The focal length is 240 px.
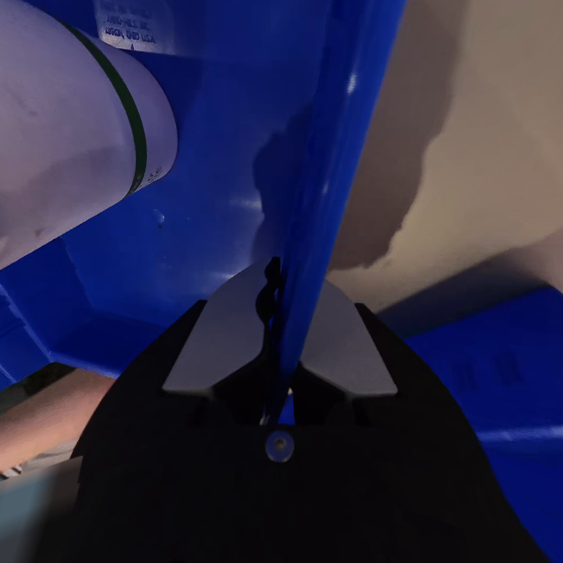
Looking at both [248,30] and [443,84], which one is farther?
[443,84]

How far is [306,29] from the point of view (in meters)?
0.099

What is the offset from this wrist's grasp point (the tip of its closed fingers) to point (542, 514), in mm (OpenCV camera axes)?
(241, 224, 74)

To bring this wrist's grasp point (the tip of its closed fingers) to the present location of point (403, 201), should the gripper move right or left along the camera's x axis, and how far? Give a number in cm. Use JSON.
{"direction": "right", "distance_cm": 8.7}

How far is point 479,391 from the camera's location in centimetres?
14.1

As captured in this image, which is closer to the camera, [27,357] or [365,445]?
[365,445]

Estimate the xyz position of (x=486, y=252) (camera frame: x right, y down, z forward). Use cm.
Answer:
(14.4, -2.0, 16.6)

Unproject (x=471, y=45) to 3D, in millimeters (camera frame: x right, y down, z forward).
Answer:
(96, -120, 120)

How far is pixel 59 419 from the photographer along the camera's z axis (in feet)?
0.957

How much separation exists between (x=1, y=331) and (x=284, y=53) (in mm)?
255

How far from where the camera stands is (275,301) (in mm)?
115

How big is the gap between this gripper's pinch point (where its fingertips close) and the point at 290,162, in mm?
56

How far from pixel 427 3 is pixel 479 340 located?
200 millimetres

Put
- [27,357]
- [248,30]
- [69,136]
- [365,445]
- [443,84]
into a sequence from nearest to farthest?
1. [365,445]
2. [69,136]
3. [248,30]
4. [443,84]
5. [27,357]

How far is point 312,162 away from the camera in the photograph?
66mm

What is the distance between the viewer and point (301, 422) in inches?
4.10

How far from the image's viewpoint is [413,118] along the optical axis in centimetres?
14.3

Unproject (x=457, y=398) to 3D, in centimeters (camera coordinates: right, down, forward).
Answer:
(11.0, 7.4, 14.8)

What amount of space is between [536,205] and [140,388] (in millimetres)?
221

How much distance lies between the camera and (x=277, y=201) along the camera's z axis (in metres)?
0.140

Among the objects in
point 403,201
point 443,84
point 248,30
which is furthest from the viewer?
point 403,201

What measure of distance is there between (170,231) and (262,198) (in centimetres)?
7.2

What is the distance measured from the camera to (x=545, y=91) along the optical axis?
11.9cm

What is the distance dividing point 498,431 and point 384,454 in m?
0.120

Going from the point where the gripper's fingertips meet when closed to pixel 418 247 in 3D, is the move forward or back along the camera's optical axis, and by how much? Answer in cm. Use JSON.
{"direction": "forward", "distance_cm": 3.8}

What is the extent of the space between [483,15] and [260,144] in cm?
12.2

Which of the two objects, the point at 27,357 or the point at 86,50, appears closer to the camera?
the point at 86,50
